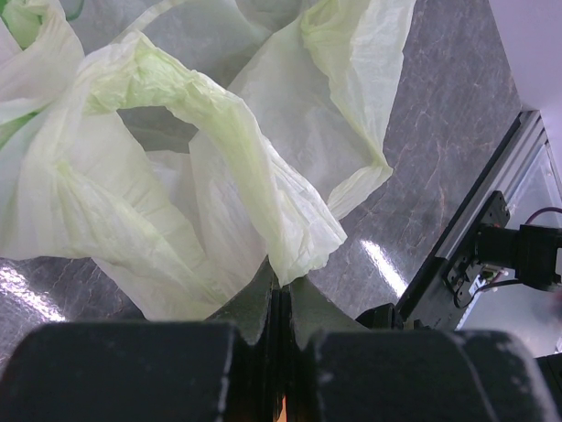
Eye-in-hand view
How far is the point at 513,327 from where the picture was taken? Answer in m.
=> 0.708 m
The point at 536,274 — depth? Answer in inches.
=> 19.1 in
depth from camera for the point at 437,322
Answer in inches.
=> 21.8 in
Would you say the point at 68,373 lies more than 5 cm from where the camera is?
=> no
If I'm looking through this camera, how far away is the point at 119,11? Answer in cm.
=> 28.3 cm
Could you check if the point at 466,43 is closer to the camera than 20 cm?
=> no
